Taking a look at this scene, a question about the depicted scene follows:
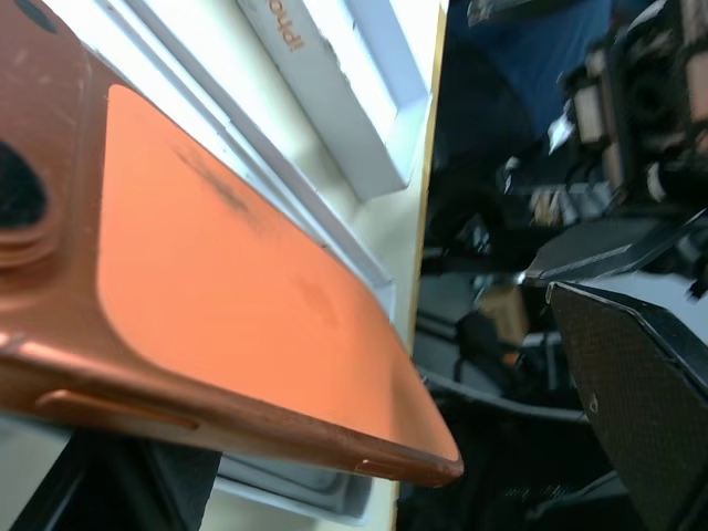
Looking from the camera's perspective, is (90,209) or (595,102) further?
(595,102)

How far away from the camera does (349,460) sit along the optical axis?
7.9 centimetres

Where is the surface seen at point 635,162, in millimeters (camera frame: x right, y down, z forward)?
(99, -37, 151)

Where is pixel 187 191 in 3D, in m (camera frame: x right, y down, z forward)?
(-0.032, -0.014, 0.083)

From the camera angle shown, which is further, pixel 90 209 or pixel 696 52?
pixel 696 52

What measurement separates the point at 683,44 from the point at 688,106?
1.8 cm

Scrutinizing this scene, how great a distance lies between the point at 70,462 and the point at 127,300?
0.81 inches

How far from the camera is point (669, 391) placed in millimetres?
61

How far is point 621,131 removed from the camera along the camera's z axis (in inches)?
6.04

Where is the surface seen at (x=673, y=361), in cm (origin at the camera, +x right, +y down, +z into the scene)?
(4.6, 1.4, 6.2)

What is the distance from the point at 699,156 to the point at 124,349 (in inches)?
6.60

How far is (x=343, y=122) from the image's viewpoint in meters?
0.232

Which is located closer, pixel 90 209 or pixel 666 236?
pixel 90 209

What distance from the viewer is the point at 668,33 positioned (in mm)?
134

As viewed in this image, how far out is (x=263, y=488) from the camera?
0.423 ft

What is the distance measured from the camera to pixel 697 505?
58 millimetres

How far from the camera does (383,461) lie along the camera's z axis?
87mm

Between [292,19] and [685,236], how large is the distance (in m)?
0.180

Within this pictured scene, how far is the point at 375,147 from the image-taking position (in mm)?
239

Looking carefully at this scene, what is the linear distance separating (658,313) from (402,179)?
19.0 centimetres

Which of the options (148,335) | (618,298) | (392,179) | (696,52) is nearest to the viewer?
(148,335)

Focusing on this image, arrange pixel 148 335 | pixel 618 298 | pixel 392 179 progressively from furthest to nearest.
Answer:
pixel 392 179, pixel 618 298, pixel 148 335
